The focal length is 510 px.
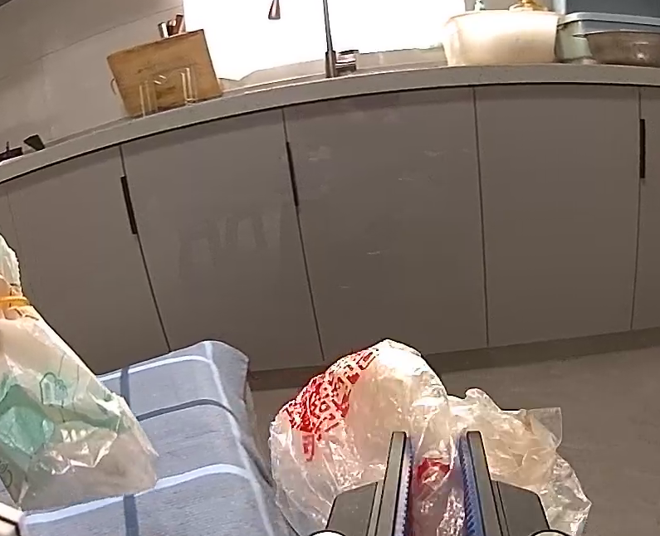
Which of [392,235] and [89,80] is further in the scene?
[89,80]

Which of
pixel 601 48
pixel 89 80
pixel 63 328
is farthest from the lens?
pixel 89 80

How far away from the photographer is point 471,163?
1114mm

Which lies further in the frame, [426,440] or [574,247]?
[574,247]

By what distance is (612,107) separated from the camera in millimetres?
1021

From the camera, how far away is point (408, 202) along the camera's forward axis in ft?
3.809

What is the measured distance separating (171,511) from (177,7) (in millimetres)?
1721

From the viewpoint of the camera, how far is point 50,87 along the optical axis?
1.713m

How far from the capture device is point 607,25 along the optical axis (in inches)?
43.17

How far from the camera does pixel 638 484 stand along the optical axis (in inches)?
31.63

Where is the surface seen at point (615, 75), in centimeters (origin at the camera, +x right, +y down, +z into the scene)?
(62.6, -46.5, 98.7)

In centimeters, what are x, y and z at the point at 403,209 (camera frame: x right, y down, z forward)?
(16.5, -13.5, 116.9)

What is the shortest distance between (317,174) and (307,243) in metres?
0.166

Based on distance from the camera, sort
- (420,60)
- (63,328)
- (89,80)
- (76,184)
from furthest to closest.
(89,80) → (420,60) → (63,328) → (76,184)

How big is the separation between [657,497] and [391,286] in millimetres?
769

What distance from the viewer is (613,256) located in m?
1.142

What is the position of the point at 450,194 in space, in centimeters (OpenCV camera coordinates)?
(27.0, -17.1, 114.5)

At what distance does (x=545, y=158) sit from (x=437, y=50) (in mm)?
670

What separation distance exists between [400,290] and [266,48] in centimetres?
95.8

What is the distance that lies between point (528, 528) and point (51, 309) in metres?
1.557

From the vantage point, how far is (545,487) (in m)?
0.105

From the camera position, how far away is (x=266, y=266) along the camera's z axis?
1.251 meters
